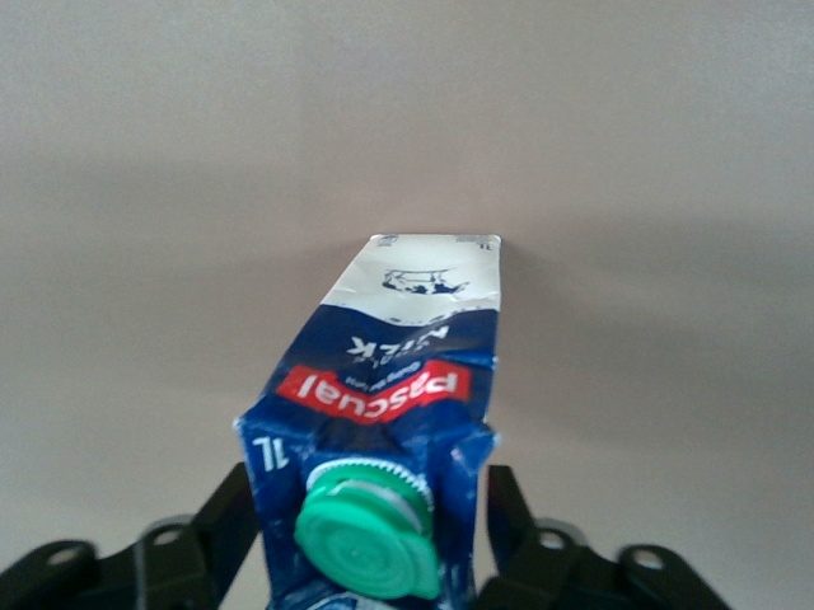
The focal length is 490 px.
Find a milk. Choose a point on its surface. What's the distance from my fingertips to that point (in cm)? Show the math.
Where the fingertips would meet: at (377, 486), depth ≈ 16.4 cm
Milk: at (396, 383), depth ≈ 13.9 cm
Forward = object depth − fingertip depth = 13.9 − 16.4 = -2.5 cm
Right of the fingertips ≈ 0.7 cm
Down from the fingertips ≈ -3.8 cm
Distance = √(forward² + right² + down²) = √((-2.5)² + 0.7² + (-3.8)²) = 4.6 cm
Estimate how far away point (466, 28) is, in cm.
24.0
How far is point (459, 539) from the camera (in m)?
0.11
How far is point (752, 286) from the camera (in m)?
0.27
